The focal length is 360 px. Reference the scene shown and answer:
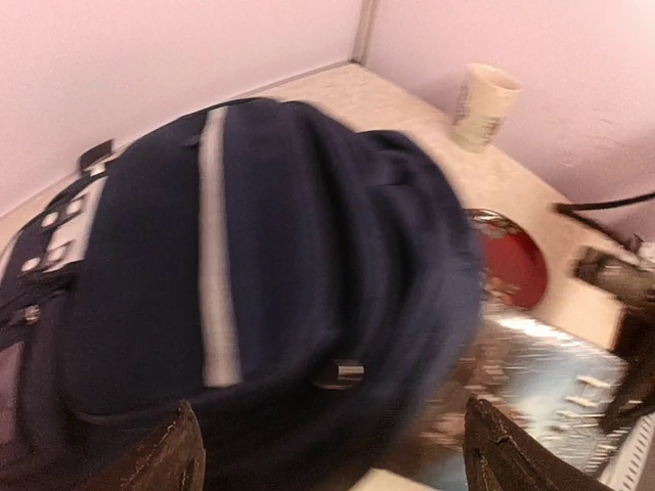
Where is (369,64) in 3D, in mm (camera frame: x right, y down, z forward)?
(101, -437, 795)

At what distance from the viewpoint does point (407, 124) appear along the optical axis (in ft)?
2.044

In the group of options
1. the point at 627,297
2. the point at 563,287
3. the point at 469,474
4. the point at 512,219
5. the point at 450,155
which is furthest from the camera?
the point at 450,155

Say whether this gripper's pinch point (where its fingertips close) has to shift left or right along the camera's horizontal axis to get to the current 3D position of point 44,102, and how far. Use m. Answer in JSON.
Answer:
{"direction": "left", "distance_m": 0.392}

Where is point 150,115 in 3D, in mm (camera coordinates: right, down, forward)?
(-295, -218, 526)

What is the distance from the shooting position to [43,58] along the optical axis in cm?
32.4

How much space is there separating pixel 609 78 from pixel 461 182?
0.346 m

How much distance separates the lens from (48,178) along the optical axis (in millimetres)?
435

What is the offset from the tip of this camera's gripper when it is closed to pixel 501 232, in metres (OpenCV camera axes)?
(0.239, -0.069, 0.367)

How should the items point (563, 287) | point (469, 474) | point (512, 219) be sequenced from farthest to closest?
point (512, 219), point (563, 287), point (469, 474)

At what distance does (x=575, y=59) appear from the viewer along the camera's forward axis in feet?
1.535

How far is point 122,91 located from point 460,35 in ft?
2.035

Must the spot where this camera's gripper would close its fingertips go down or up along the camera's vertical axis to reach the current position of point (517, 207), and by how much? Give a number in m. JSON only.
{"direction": "up", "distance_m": 0.113}

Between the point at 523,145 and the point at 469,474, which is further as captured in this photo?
the point at 523,145

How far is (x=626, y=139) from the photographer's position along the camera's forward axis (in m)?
0.470

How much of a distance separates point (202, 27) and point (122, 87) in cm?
16.0

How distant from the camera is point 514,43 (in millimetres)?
534

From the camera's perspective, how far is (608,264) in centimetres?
17.3

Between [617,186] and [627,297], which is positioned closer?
[627,297]

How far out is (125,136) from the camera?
0.511m

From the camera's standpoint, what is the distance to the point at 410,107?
0.668 metres

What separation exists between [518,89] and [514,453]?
0.596 meters

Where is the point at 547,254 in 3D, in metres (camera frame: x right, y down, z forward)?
(0.323, 0.012, 0.468)

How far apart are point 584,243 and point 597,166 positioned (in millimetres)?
177

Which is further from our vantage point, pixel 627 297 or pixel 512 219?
pixel 512 219

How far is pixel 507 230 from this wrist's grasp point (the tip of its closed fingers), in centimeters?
44.8

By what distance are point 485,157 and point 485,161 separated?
14 mm
